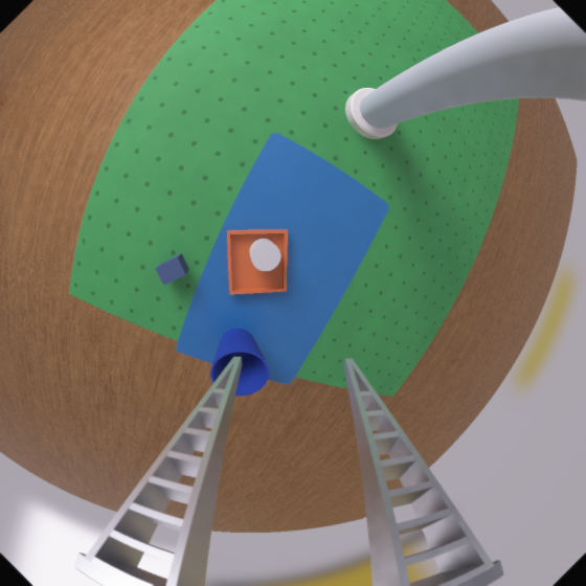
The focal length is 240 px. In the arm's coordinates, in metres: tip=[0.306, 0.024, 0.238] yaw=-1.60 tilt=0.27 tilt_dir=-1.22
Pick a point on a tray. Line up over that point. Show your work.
Tray: pixel (244, 268)
Spot straight below the gripper: (251, 255)
Error right in the picture ≈ -0.009 m
Error up in the picture ≈ -0.026 m
Picture right, in the arm's axes = (cos(yaw), sin(yaw)) = (cos(-1.60), sin(-1.60)) = (-0.029, -1.000)
Picture up, in the arm's axes = (-sin(yaw), cos(yaw)) = (1.000, -0.029)
Move = error right * picture right + error up * picture up = -0.009 * (-0.029, -1.000) + (-0.026) * (1.000, -0.029) = (-0.026, 0.010) m
Goal = tip + move = (0.306, 0.024) + (-0.026, 0.010) = (0.280, 0.034) m
Distance to move = sqrt((-0.026)^2 + 0.010^2) = 0.028 m
Lined up to begin with (within 0.02 m)? 0.028 >= 0.02, so no
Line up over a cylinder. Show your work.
Cylinder: pixel (265, 254)
Spot straight below the gripper: (251, 255)
Error right in the picture ≈ 0.018 m
Error up in the picture ≈ 0.000 m
Picture right, in the arm's axes = (cos(yaw), sin(yaw)) = (cos(-1.60), sin(-1.60)) = (-0.029, -1.000)
Picture up, in the arm's axes = (-sin(yaw), cos(yaw)) = (1.000, -0.029)
Move = error right * picture right + error up * picture up = 0.018 * (-0.029, -1.000) + 0.000 * (1.000, -0.029) = (-0.001, -0.018) m
Goal = tip + move = (0.306, 0.024) + (-0.001, -0.018) = (0.305, 0.006) m
Distance to move = sqrt((-0.001)^2 + (-0.018)^2) = 0.018 m
Lined up to begin with (within 0.02 m)? 0.018 < 0.02, so yes
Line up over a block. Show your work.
Block: pixel (172, 269)
Spot straight below the gripper: (251, 255)
Error right in the picture ≈ -0.111 m
Error up in the picture ≈ -0.014 m
Picture right, in the arm's axes = (cos(yaw), sin(yaw)) = (cos(-1.60), sin(-1.60)) = (-0.029, -1.000)
Picture up, in the arm's axes = (-sin(yaw), cos(yaw)) = (1.000, -0.029)
Move = error right * picture right + error up * picture up = -0.111 * (-0.029, -1.000) + (-0.014) * (1.000, -0.029) = (-0.011, 0.111) m
Goal = tip + move = (0.306, 0.024) + (-0.011, 0.111) = (0.295, 0.135) m
Distance to move = sqrt((-0.011)^2 + 0.111^2) = 0.112 m
Lined up to begin with (within 0.02 m)? 0.112 >= 0.02, so no
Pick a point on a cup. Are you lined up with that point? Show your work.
Cup: pixel (250, 363)
Spot straight below the gripper: (251, 255)
Error right in the picture ≈ -0.011 m
Error up in the picture ≈ -0.179 m
Picture right, in the arm's axes = (cos(yaw), sin(yaw)) = (cos(-1.60), sin(-1.60)) = (-0.029, -1.000)
Picture up, in the arm's axes = (-sin(yaw), cos(yaw)) = (1.000, -0.029)
Move = error right * picture right + error up * picture up = -0.011 * (-0.029, -1.000) + (-0.179) * (1.000, -0.029) = (-0.179, 0.016) m
Goal = tip + move = (0.306, 0.024) + (-0.179, 0.016) = (0.127, 0.040) m
Distance to move = sqrt((-0.179)^2 + 0.016^2) = 0.180 m
Lined up (within 0.02 m)? 0.180 >= 0.02, so no
